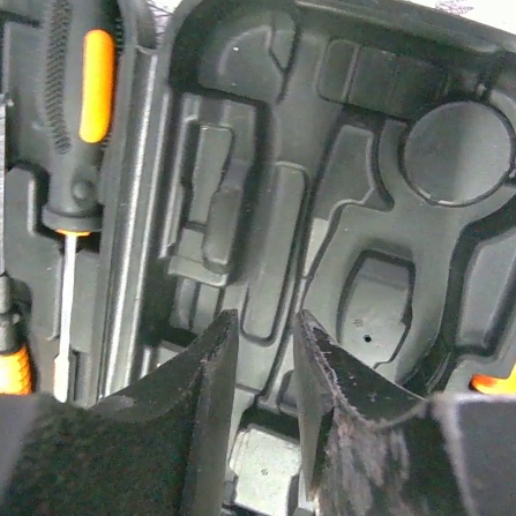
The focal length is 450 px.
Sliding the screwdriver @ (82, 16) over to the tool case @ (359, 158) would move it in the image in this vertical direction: down.
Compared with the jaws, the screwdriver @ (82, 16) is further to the left in the image.
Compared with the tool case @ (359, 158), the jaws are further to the left in the image.
